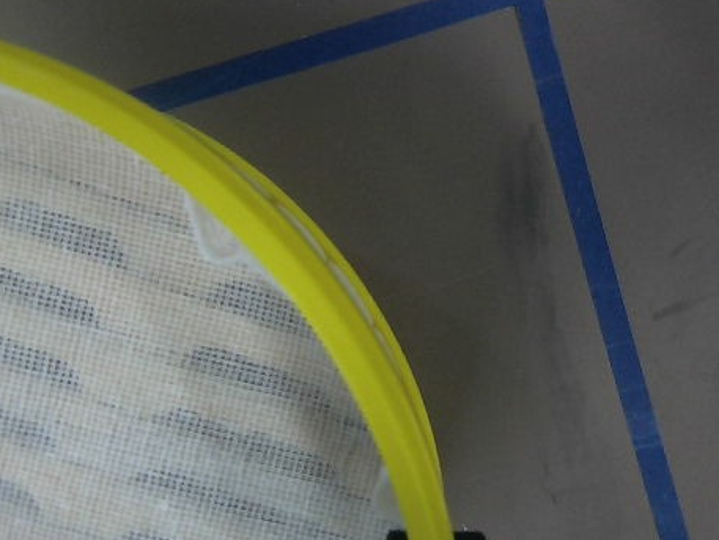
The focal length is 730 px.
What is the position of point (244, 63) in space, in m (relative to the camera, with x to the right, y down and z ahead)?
(-0.038, -0.068, 0.244)

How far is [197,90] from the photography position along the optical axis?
24.5cm

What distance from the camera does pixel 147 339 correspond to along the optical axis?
0.161 meters

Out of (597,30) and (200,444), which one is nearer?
(200,444)

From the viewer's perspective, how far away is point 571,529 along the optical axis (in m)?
0.245

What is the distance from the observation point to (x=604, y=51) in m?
0.242

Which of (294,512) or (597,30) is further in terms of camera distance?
(597,30)

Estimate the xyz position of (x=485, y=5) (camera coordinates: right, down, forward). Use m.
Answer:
(0.041, -0.087, 0.242)

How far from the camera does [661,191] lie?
242mm

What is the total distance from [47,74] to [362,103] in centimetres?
13.6

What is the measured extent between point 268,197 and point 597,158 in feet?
0.489

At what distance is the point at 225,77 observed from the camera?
0.245m

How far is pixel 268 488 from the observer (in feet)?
0.522

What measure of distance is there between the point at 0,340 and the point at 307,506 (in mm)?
77

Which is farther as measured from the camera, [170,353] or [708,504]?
[708,504]

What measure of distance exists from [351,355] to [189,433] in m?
0.060

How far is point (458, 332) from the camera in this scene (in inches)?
9.63

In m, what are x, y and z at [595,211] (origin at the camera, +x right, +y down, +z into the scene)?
(0.079, -0.020, 0.243)

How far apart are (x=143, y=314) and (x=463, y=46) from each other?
0.143m

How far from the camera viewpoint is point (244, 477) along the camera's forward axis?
160 mm

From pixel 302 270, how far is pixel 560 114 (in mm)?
152
